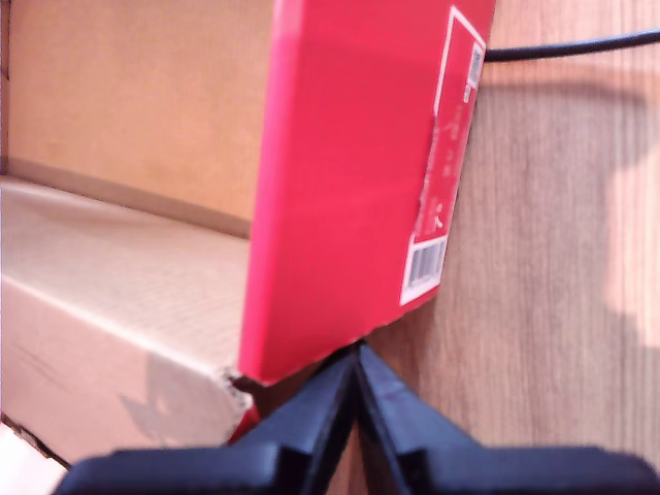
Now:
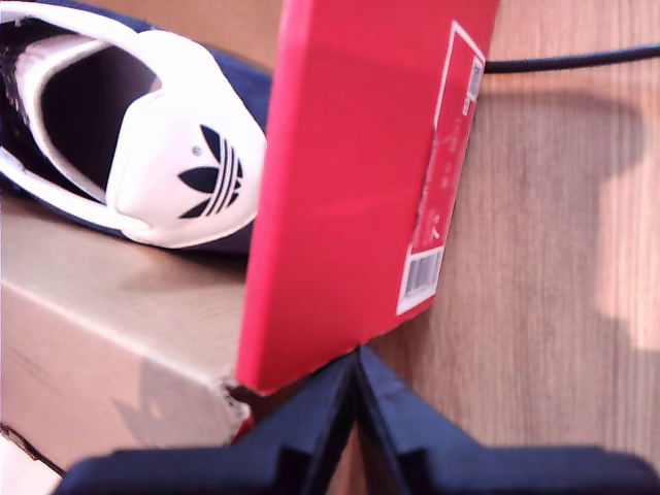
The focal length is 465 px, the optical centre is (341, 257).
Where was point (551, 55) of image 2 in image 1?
[552, 43]
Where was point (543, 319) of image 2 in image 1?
[549, 312]
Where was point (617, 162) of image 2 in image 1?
[621, 152]
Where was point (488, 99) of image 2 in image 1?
[489, 90]
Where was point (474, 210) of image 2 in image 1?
[478, 204]
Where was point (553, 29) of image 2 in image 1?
[554, 17]
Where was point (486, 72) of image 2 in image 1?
[486, 61]
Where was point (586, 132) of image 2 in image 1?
[589, 122]
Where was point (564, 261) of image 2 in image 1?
[569, 253]
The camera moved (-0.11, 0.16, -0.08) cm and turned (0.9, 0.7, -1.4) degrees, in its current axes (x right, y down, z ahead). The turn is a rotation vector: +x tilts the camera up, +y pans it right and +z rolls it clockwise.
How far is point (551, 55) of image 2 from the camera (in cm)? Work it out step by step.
In image 1: (552, 43)
Lens distortion: small
With the camera's turn undone = (552, 43) rotated by (-0.9, -0.7, 1.4) degrees = (549, 58)
Shift in y = 58 − 55 = 3 px, too small to triangulate
Estimated depth ≈ 16.3 cm
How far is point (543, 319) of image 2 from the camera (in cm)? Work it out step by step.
In image 1: (549, 312)
Lens distortion: small
With the camera's turn undone = (549, 312) rotated by (-0.9, -0.7, 1.4) degrees = (541, 324)
Shift in y = 324 − 319 = 5 px, too small to triangulate
Estimated depth ≈ 17.0 cm
